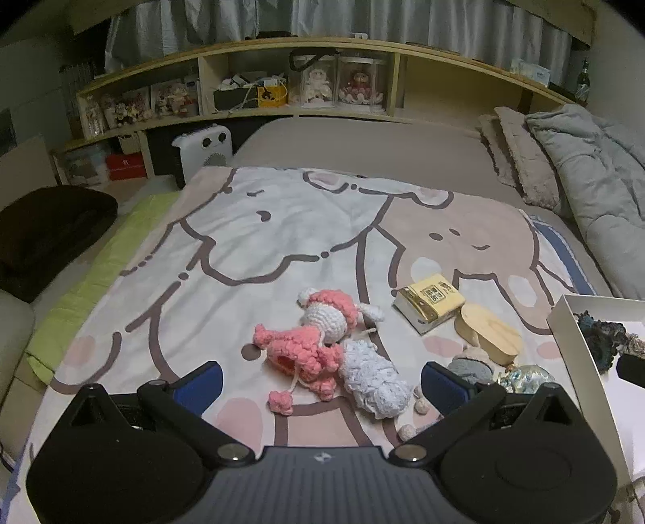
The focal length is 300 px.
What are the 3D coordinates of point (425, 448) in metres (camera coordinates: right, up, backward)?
(0.025, -0.037, -0.061)

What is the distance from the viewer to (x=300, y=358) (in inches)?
9.56

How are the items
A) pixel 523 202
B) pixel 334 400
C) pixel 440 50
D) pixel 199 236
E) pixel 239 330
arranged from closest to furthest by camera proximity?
pixel 334 400 → pixel 239 330 → pixel 199 236 → pixel 523 202 → pixel 440 50

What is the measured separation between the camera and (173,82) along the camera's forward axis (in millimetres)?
937

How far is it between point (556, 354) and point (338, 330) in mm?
296

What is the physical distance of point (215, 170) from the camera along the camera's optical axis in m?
0.552

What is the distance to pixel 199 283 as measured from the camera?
347mm

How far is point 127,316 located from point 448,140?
1.007m

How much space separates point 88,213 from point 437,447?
1.109 metres

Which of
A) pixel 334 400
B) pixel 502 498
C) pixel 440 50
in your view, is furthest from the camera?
pixel 440 50

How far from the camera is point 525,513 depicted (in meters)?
0.034

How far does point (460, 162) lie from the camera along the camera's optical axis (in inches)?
29.40

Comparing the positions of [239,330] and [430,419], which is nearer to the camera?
[430,419]

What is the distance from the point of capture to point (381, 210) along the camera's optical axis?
494 mm

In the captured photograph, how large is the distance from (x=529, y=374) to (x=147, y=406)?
0.309 m

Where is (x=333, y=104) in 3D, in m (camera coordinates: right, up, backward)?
(0.045, 0.710, -0.969)

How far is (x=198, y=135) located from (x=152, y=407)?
1.042 meters

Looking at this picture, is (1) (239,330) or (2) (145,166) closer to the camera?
(1) (239,330)

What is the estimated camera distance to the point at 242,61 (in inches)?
38.61

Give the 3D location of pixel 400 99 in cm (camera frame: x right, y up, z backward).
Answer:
(34.0, 83.7, -107.0)

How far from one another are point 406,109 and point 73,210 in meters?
1.328

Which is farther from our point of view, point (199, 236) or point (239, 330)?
point (199, 236)

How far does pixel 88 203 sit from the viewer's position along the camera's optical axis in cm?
75.3
